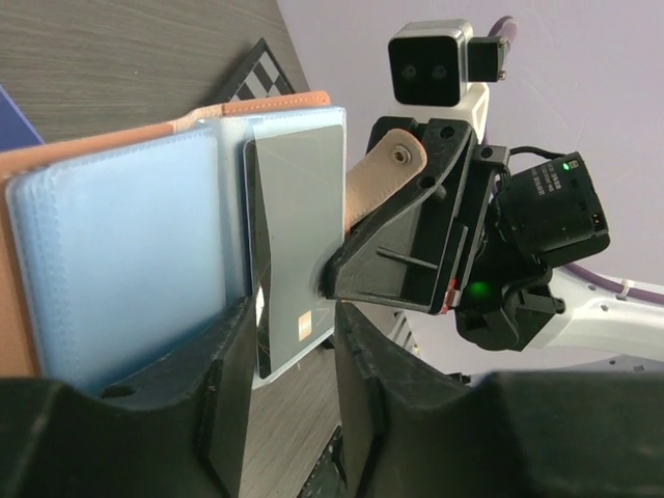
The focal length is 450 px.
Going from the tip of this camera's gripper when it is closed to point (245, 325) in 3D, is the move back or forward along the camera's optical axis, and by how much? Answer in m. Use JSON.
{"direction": "back", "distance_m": 0.036}

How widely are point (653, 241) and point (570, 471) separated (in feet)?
2.652

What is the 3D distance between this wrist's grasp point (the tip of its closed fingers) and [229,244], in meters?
0.030

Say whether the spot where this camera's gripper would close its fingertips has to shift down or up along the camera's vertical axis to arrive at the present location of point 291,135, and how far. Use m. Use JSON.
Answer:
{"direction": "up", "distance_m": 0.056}

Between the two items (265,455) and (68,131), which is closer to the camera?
(68,131)

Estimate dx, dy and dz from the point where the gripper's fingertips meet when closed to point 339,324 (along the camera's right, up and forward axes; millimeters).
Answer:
(16, -1, -29)

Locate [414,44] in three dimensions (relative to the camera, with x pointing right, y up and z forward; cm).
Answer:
(4.5, 11.3, 25.0)

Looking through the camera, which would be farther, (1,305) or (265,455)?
(265,455)

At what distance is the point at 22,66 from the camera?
300 mm

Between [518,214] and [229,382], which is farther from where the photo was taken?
[518,214]

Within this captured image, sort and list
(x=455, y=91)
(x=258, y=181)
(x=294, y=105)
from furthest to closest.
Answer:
1. (x=455, y=91)
2. (x=294, y=105)
3. (x=258, y=181)

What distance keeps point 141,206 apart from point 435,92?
206 mm

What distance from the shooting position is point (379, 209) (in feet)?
0.692

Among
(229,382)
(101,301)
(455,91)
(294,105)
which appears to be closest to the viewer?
(229,382)

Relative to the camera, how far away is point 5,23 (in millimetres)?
297

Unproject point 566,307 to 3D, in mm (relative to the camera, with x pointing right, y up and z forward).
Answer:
(178, -45, 352)

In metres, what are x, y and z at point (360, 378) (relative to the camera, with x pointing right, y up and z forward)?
(0.005, -0.023, 0.081)

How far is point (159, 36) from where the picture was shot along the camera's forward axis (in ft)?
1.472

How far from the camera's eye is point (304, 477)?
0.456 meters

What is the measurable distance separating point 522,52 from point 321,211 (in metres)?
0.656

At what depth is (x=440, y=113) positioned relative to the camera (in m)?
0.265

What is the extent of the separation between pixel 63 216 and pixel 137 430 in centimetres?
6.3

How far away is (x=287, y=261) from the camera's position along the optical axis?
16.0 centimetres

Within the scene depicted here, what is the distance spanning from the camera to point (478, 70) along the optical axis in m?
0.253

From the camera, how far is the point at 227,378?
0.080m

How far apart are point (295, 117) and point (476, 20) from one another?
2.201 ft

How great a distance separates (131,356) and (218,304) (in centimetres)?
3.3
